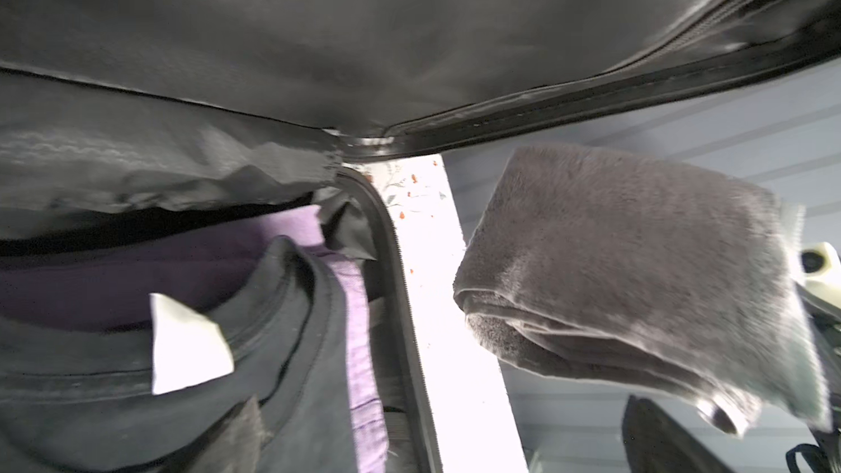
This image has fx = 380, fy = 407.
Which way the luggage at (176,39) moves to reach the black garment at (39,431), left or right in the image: left.
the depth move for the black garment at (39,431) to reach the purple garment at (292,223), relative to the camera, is farther
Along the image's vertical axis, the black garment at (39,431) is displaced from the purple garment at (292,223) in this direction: down.
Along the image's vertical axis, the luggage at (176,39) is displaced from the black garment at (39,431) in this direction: up.
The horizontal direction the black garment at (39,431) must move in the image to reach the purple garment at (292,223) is right.
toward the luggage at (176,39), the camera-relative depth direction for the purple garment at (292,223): closer
